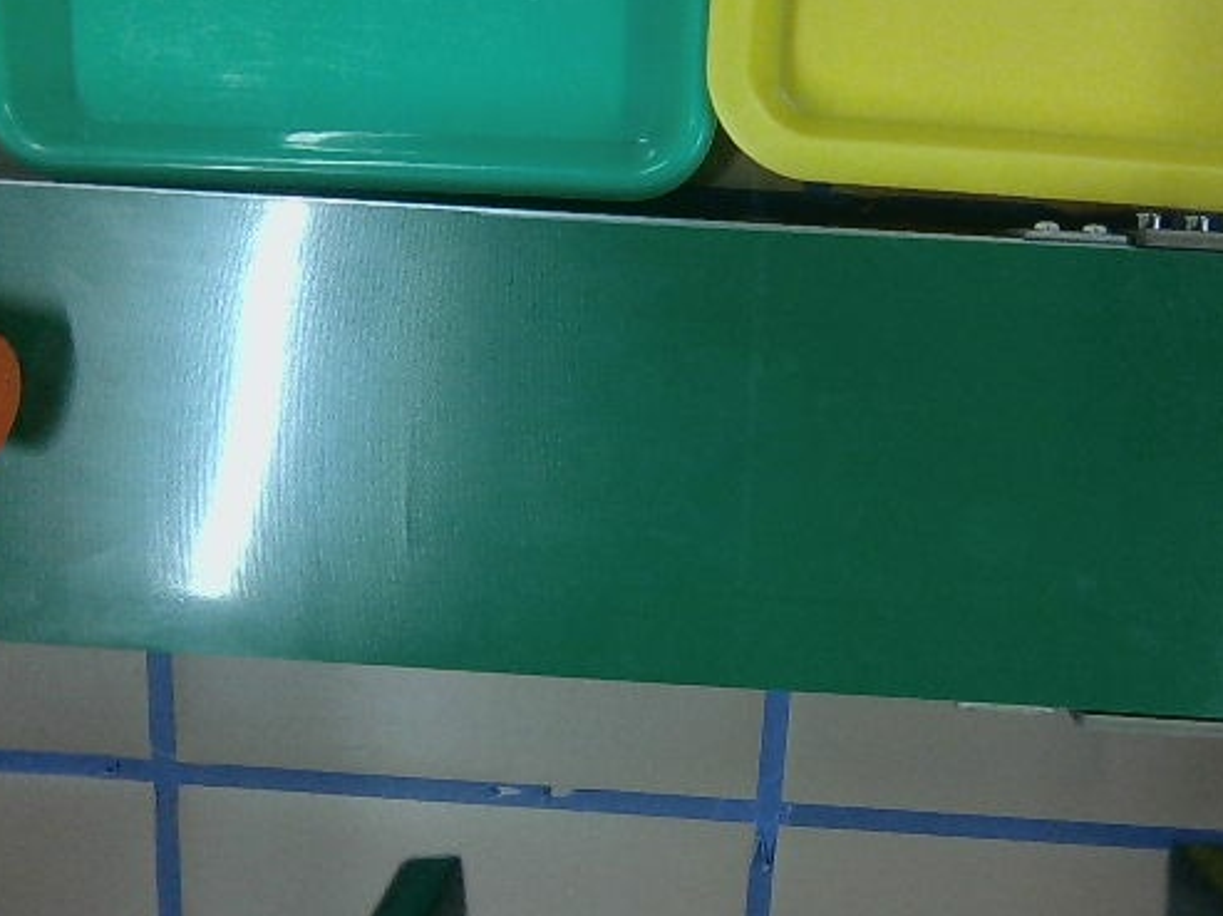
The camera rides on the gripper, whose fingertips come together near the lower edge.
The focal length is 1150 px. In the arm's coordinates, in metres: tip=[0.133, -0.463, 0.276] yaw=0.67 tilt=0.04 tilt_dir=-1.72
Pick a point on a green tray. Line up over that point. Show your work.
Green tray: at (475, 28)
Spot straight below the gripper: (781, 550)
Offset right in the image ~ -0.104 m
Offset up in the image ~ 0.177 m
Image right, in the arm's axes = (cos(yaw), sin(yaw)) = (cos(0.67), sin(0.67)) = (0.784, 0.621)
Image up, in the arm's axes = (-sin(yaw), cos(yaw)) = (-0.621, 0.784)
Move = offset right * image right + offset up * image up = -0.104 * (0.784, 0.621) + 0.177 * (-0.621, 0.784) = (-0.191, 0.074) m
Target = tip + move = (0.133, -0.463) + (-0.191, 0.074) = (-0.058, -0.389) m
Distance to move = sqrt((-0.191)**2 + 0.074**2) = 0.205 m
Lined up already (within 0.02 m)? 0.205 >= 0.02, so no
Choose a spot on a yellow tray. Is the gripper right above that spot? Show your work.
Yellow tray: at (1201, 38)
Spot straight below the gripper: (781, 550)
Offset right in the image ~ 0.150 m
Offset up in the image ~ 0.167 m
Image right, in the arm's axes = (cos(yaw), sin(yaw)) = (cos(0.67), sin(0.67)) = (0.784, 0.621)
Image up, in the arm's axes = (-sin(yaw), cos(yaw)) = (-0.621, 0.784)
Move = offset right * image right + offset up * image up = 0.150 * (0.784, 0.621) + 0.167 * (-0.621, 0.784) = (0.014, 0.224) m
Target = tip + move = (0.133, -0.463) + (0.014, 0.224) = (0.147, -0.239) m
Distance to move = sqrt(0.014**2 + 0.224**2) = 0.224 m
Lined up (within 0.02 m)? 0.224 >= 0.02, so no
